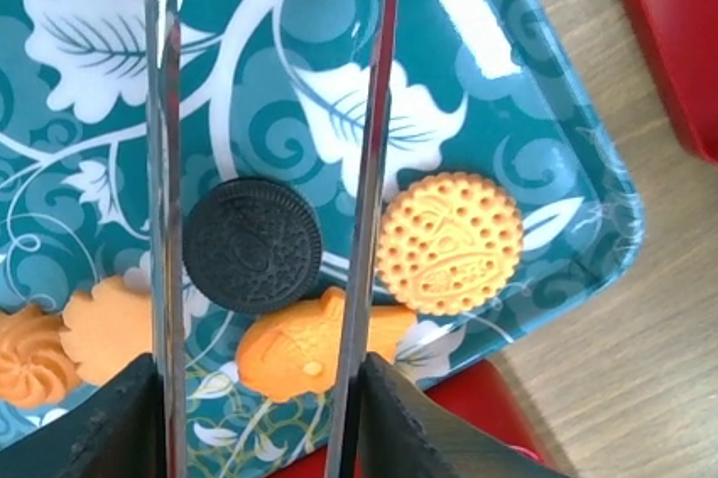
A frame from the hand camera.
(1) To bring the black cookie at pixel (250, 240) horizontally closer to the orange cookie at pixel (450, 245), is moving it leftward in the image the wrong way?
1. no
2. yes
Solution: 2
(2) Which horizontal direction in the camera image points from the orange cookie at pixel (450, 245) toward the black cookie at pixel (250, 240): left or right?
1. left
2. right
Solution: 1
